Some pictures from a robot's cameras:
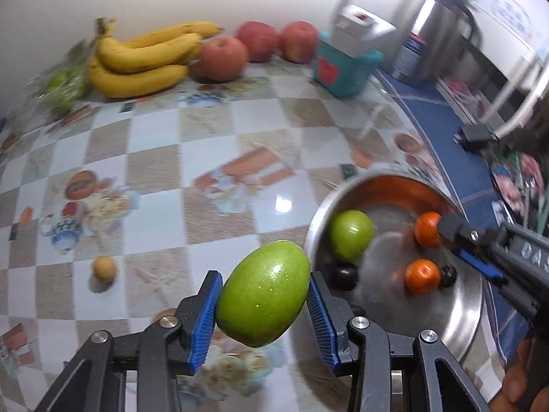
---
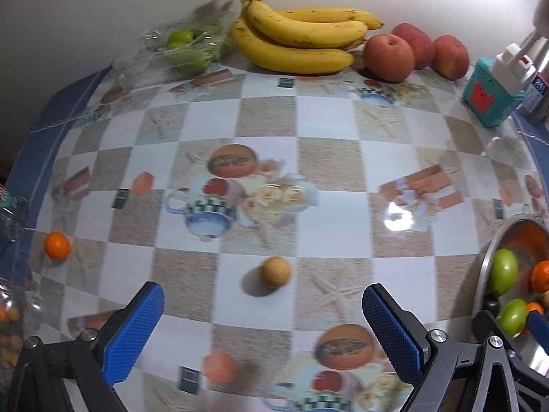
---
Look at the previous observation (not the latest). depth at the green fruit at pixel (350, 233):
19 cm
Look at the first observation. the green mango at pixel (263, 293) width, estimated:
3 cm
